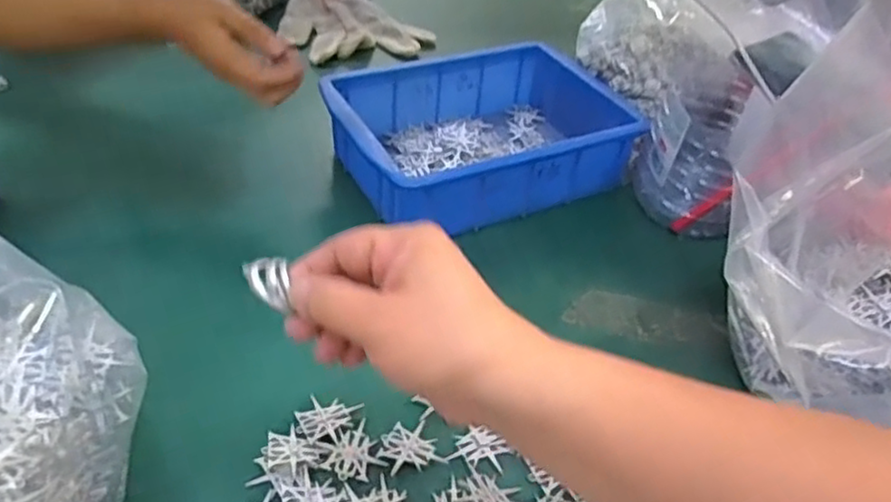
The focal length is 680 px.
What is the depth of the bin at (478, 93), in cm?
60.4
